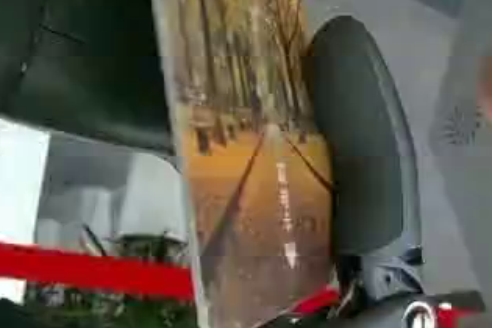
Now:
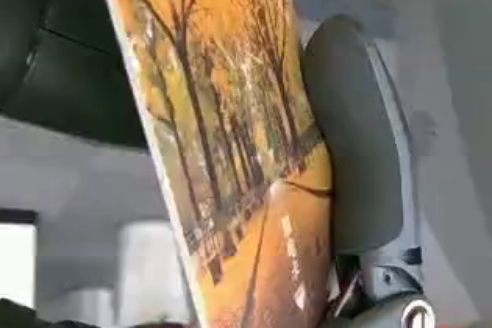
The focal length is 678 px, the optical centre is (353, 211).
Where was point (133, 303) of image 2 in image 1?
[135, 212]
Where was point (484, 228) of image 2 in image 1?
out of view
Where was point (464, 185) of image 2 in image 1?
out of view
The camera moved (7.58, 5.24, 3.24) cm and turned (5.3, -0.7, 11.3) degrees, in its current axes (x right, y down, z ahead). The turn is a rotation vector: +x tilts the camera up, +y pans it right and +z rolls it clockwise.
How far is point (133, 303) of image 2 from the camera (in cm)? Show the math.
Same point in image 1: (135, 212)
Lens distortion: small
Without the rotation = (135, 212) rotated by (-5.3, 0.7, -11.3) degrees = (153, 317)
Disparity in x = 153 - 133 = 20 px
Pixels from centre = 153 - 353 = -200 px
Depth = (focal length × move right - pixels from centre × move ahead) / disparity = (678 × 7.58 - (-200) × 3.24) / 20 = (5139.24 - (-648)) / 20 = 5787.24 / 20 = 289.4 cm
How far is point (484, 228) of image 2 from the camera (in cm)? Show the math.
Same point in image 1: out of view, so can't triangulate
Depth ≈ 109.3 cm
